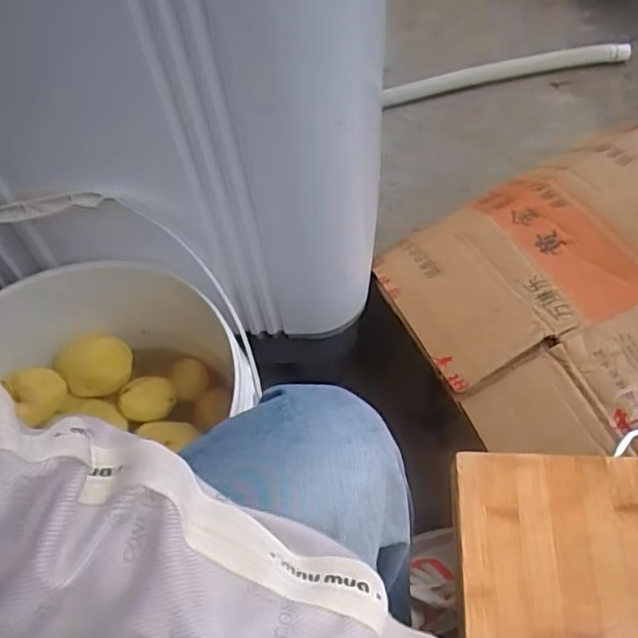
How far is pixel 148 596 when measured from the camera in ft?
0.866

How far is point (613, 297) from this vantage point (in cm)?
60.7

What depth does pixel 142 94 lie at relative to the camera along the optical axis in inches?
21.85

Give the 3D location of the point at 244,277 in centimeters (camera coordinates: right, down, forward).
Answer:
(-7.9, -4.0, 68.9)

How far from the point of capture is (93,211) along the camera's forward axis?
0.583m

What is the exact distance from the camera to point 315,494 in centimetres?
34.4

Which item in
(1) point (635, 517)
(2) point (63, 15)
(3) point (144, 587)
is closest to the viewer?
(3) point (144, 587)

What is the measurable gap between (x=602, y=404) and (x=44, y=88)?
578 millimetres

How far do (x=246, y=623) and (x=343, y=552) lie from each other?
0.070 m

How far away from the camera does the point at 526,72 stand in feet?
4.075

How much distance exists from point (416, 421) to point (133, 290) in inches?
17.17

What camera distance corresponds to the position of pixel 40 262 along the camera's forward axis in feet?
2.192

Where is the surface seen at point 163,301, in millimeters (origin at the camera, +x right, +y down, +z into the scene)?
(-153, -13, 634)

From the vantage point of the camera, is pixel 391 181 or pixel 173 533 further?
pixel 391 181

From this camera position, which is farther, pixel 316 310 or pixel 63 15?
pixel 316 310

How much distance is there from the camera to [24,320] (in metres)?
0.645

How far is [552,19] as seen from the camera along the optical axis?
4.592 feet

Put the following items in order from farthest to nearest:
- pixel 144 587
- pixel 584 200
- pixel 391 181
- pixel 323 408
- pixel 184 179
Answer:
pixel 391 181 → pixel 584 200 → pixel 184 179 → pixel 323 408 → pixel 144 587

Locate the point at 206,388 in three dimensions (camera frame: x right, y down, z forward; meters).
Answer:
(-0.125, 0.081, 0.705)

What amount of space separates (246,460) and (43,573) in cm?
12.3

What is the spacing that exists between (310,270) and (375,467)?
0.364 meters

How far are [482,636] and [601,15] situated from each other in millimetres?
1378

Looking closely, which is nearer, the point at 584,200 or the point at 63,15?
the point at 63,15
